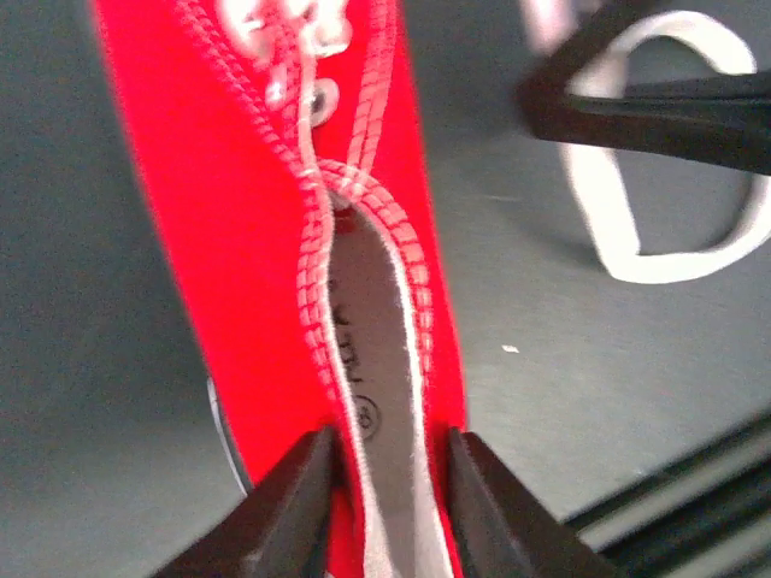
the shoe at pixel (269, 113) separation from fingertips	3 inches
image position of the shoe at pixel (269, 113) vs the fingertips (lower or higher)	higher
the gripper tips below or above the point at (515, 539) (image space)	above
